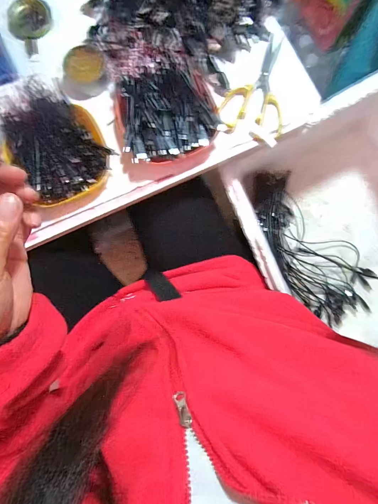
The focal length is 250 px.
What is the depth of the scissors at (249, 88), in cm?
38.7
